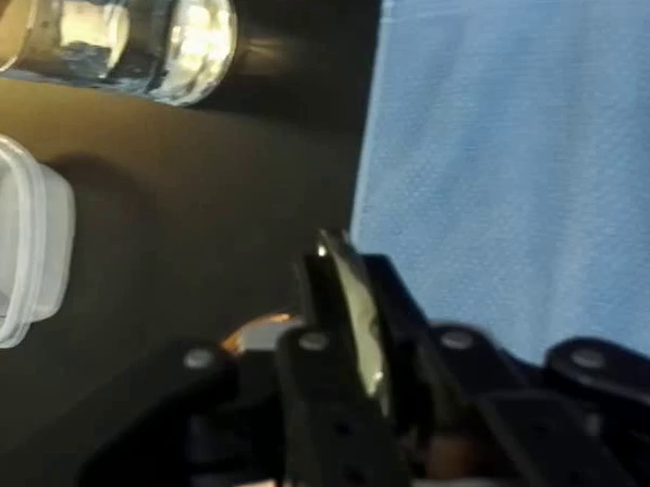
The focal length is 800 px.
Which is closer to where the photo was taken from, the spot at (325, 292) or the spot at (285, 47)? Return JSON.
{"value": "spot at (325, 292)"}
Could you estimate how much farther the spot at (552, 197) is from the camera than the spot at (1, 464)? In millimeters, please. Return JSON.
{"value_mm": 304}
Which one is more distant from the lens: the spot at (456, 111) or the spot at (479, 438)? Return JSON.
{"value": "spot at (456, 111)"}
